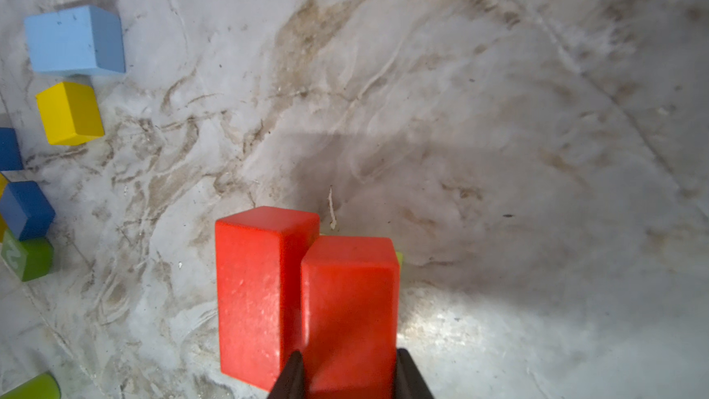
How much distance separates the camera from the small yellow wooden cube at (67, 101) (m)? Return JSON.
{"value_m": 0.161}
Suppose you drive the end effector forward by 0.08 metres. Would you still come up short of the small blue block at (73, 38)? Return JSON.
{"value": true}
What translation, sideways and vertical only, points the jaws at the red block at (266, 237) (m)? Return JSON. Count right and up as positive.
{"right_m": -0.026, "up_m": 0.038}
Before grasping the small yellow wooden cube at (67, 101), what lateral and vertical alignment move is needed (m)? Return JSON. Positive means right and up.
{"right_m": -0.163, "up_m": 0.067}
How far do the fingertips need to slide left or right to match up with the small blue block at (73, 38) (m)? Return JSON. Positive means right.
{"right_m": -0.150}
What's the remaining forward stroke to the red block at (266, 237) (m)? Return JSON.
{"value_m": 0.016}
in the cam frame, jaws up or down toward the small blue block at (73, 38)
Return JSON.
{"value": "up"}
